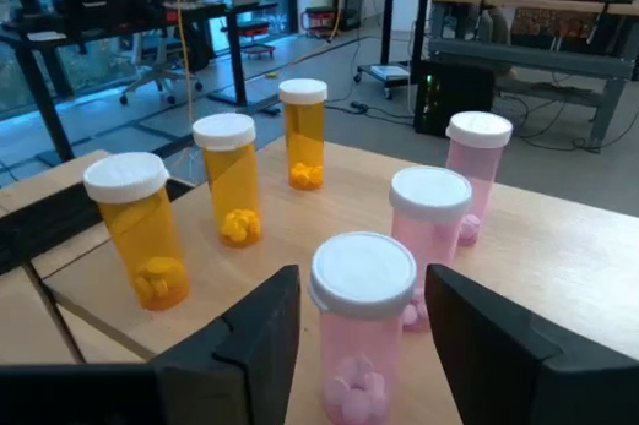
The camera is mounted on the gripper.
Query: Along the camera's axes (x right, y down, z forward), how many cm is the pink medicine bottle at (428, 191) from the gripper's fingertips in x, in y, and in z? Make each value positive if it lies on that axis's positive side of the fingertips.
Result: 2.1, -2.5, 2.1
